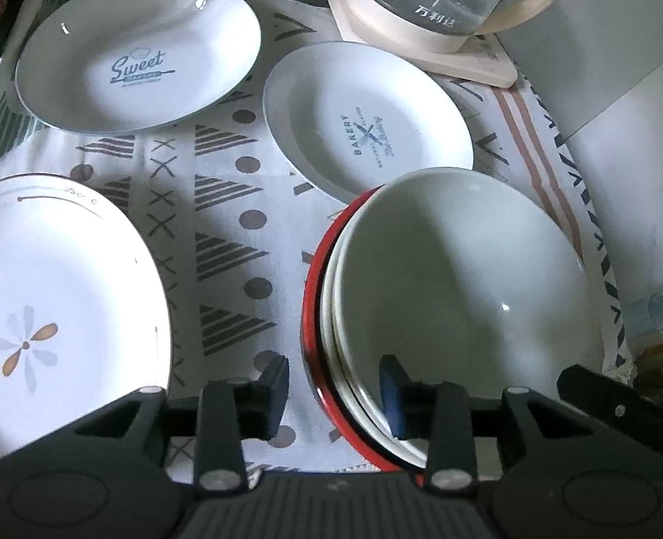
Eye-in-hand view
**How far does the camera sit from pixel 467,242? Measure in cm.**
about 21.1 cm

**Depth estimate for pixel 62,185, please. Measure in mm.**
about 197 mm

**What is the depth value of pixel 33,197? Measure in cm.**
about 19.4 cm

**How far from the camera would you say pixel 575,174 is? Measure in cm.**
about 40.5 cm

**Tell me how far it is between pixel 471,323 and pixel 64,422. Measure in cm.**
about 24.8 cm

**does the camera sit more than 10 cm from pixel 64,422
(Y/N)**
Y

